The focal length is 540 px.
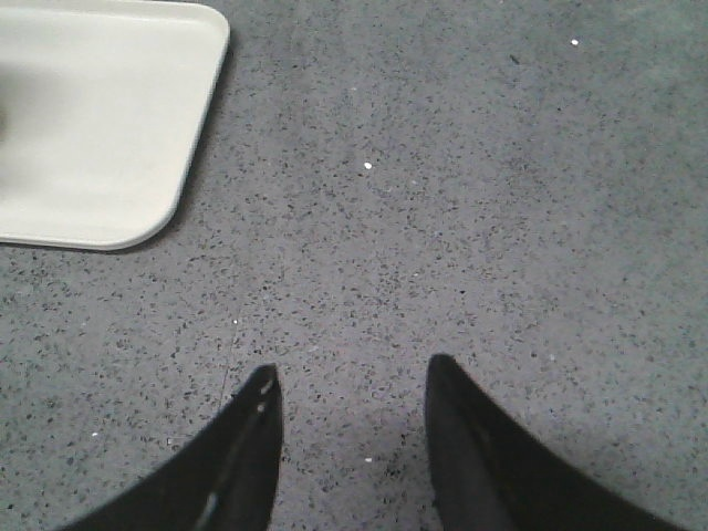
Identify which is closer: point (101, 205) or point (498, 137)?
point (101, 205)

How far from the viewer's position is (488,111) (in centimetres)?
37.7

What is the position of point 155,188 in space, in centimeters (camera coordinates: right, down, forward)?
(-11.8, -3.9, 33.1)

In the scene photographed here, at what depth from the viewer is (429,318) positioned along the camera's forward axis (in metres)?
0.288

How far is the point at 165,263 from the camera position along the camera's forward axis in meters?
0.305

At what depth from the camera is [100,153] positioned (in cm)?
34.7

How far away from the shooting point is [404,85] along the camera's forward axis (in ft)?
1.280

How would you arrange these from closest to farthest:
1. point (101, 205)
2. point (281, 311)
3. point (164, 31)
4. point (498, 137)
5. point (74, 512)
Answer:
point (74, 512)
point (281, 311)
point (101, 205)
point (498, 137)
point (164, 31)

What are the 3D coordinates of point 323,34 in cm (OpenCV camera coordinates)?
(-2.1, -16.8, 42.1)

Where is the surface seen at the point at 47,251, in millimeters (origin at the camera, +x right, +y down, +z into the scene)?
(-170, -1, 308)

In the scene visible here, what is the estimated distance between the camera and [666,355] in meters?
0.278

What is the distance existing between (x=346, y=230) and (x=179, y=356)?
0.377 feet

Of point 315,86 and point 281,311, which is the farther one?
point 315,86

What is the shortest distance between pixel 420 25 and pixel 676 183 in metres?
0.218

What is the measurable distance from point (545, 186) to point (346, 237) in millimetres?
130

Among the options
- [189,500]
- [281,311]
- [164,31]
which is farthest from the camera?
[164,31]

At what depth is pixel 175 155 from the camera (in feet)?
1.135

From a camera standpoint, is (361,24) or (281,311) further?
(361,24)

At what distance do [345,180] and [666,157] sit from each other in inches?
8.18

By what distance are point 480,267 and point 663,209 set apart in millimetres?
122

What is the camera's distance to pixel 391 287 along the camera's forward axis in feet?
0.979

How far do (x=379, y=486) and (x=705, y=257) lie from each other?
0.224 meters

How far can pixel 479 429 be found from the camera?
0.083 metres
